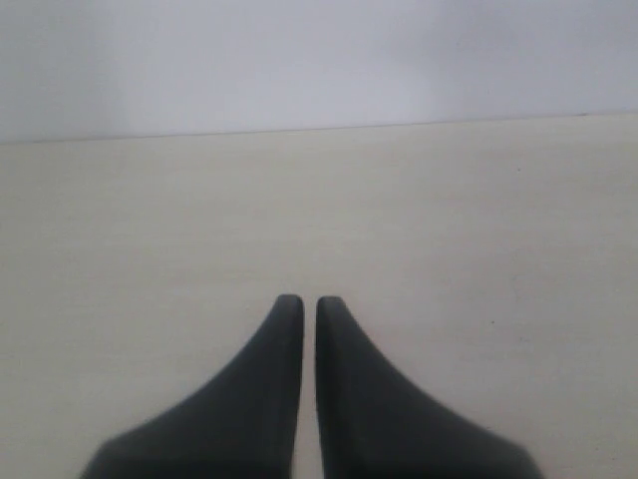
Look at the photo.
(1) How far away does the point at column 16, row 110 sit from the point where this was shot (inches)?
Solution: Around 23.3 in.
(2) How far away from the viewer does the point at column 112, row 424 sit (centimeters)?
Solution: Around 30.0 cm.
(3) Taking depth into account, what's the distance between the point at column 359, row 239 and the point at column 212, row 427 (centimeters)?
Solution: Around 37.1 cm.
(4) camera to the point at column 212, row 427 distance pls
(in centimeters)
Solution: Around 6.1 cm.
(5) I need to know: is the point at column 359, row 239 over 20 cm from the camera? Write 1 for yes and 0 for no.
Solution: 1
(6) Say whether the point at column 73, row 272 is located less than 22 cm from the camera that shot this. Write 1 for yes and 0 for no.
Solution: 0
